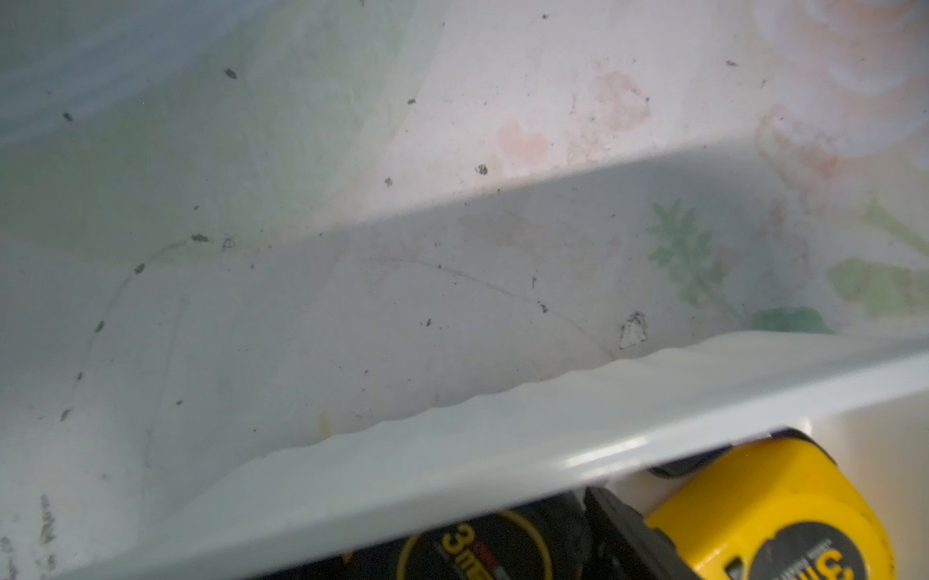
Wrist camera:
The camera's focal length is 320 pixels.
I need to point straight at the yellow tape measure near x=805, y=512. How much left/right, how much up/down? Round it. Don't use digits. Right ten centimetres, then down zero centimetres
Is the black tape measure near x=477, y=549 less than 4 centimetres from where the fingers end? Yes
